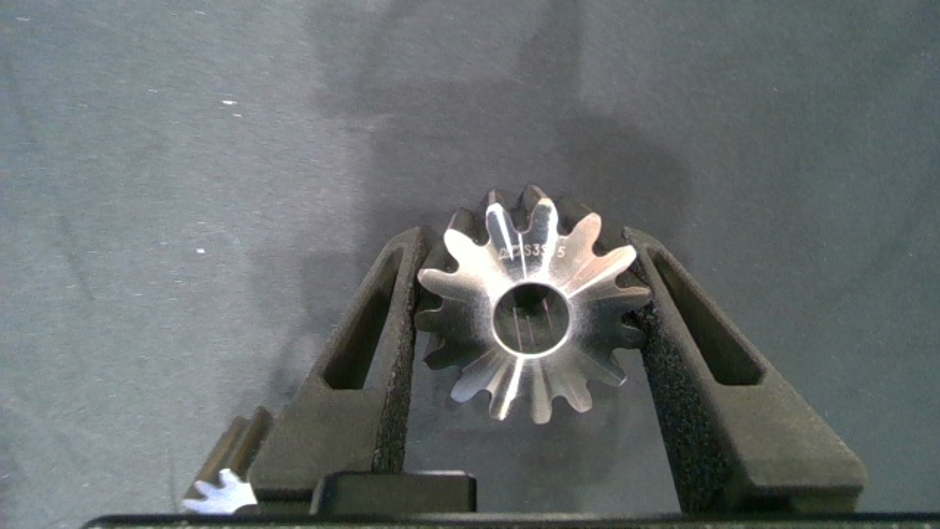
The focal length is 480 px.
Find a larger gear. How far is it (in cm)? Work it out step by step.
Position in the image: (526, 318)
Opposite edges: (491, 395), (577, 203)
Apparent size = √((577 - 491)² + (395 - 203)²) = 210 px
Physical size ≈ 4.5 cm
Distance from the camera = focal length · physical size / apparent size = 480 · 4.5 / 210 = 10.3 cm
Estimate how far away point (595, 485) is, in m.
0.174
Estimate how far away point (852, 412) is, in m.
0.166
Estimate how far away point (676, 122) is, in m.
0.122
